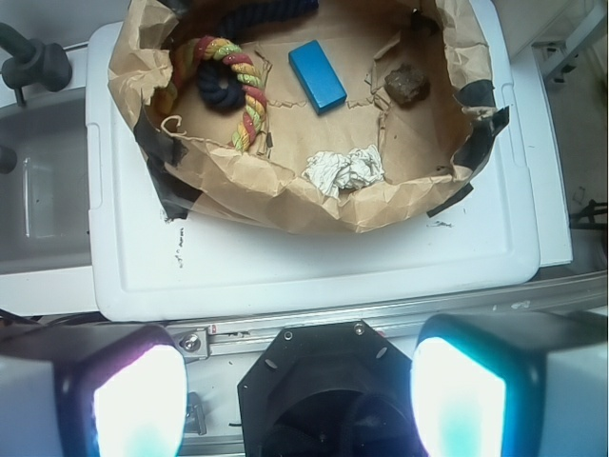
Point 112,29 vs point 240,172: is the first one farther from the camera?
1. No 2. Yes
=> 2
depth from camera for point 368,240
1. 59.9 cm 2. 16.9 cm 3. 31.8 cm 4. 8.9 cm
=> 3
If I'm looking through this camera, how far away is point 267,53?
1. 6.5 cm 2. 10.8 cm 3. 18.1 cm 4. 30.2 cm
=> 4
